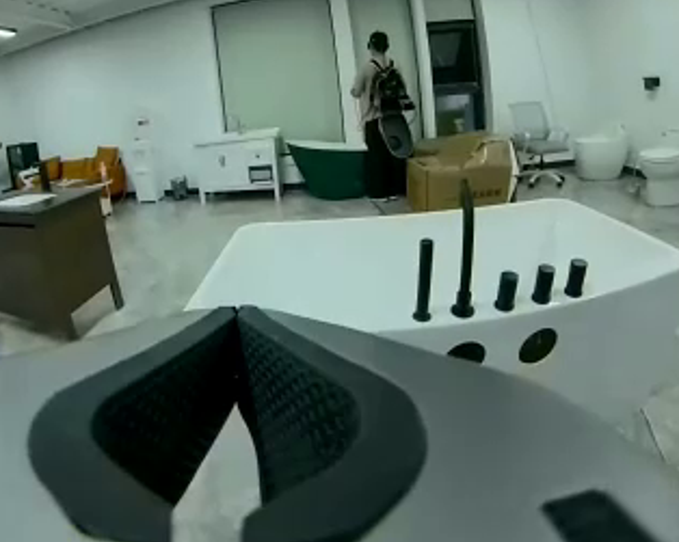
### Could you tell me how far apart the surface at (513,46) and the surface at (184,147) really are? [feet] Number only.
14.7

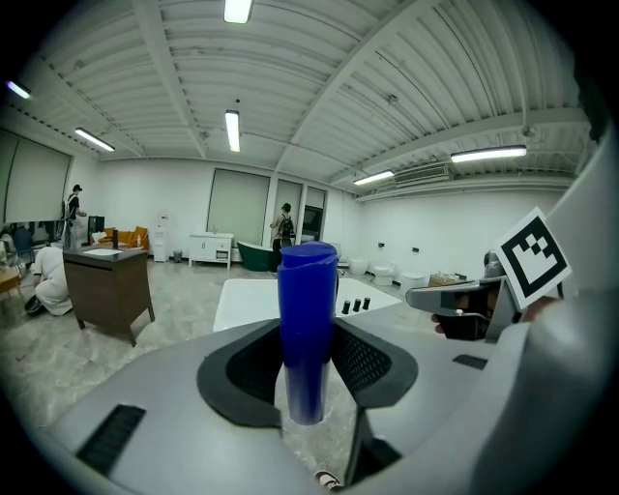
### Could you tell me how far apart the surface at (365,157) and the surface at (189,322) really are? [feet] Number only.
13.3

